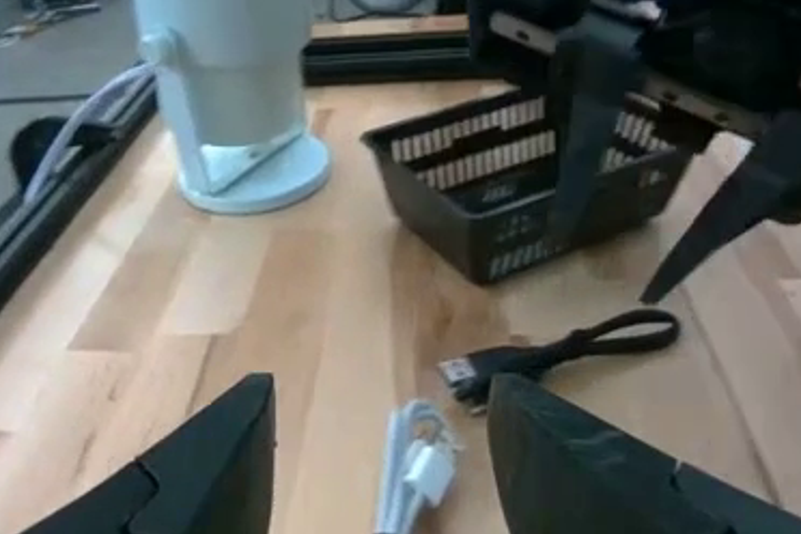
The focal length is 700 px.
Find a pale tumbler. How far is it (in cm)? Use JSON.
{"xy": [235, 37], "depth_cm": 37.8}
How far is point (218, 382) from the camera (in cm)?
33.0
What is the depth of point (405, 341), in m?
0.336
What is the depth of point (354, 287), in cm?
37.1
